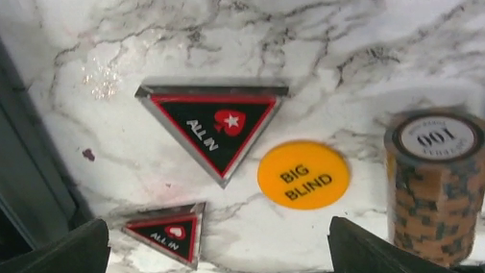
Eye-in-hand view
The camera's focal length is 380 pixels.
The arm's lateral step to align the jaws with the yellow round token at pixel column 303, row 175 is 1.7 inches right.
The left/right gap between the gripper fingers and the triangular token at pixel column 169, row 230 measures 1.4 inches left.
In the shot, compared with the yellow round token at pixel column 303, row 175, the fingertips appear lower.
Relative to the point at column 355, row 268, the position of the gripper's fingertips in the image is higher.
